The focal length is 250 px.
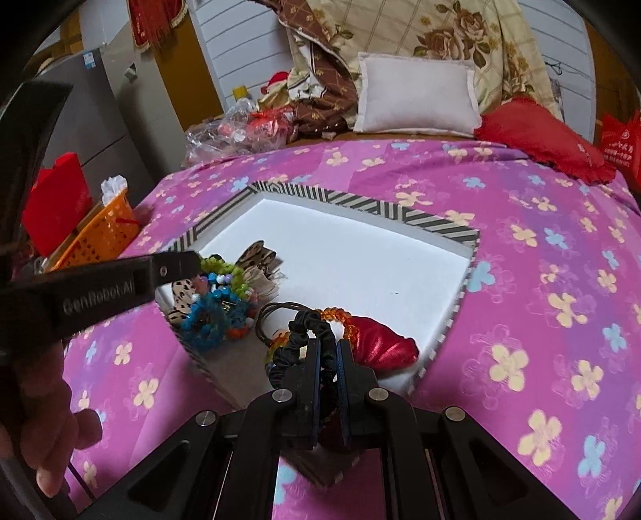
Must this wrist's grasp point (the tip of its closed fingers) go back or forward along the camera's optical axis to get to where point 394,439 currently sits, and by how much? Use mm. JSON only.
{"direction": "back", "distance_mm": 73}

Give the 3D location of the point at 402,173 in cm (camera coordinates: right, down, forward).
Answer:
(12.3, -17.1, 33.8)

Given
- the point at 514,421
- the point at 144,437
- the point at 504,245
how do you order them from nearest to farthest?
the point at 514,421
the point at 144,437
the point at 504,245

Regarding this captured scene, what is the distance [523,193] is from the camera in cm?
26.9

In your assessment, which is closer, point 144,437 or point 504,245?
point 144,437

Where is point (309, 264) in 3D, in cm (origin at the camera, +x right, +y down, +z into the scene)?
(-1.4, -2.1, 25.4)

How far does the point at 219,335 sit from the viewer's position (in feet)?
0.67

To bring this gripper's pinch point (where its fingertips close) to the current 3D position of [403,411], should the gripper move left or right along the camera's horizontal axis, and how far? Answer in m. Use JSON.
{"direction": "right", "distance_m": 0.024}

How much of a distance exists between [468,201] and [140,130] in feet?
6.21

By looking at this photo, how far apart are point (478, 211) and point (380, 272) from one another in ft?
0.56

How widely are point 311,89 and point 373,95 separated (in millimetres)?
221

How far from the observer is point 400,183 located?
0.33m

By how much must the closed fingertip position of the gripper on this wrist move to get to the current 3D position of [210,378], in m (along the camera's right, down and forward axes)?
(-0.081, 0.031, 0.026)

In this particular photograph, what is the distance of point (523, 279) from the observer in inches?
7.14

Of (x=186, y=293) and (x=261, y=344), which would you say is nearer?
(x=261, y=344)

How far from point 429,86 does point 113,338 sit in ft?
3.21

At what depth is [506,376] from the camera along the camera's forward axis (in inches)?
5.30

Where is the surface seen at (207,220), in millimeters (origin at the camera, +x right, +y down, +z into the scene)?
(-166, -93, 321)

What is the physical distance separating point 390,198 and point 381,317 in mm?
189

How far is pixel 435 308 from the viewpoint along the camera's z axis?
0.19 meters

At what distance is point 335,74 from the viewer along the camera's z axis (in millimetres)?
610

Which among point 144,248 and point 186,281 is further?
point 144,248

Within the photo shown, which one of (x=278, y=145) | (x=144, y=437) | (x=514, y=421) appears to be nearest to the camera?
(x=514, y=421)

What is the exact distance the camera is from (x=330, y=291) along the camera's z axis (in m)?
0.22

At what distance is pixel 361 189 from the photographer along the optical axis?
1.087 feet

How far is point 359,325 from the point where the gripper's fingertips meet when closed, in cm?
5.1

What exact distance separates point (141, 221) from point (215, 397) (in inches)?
22.09
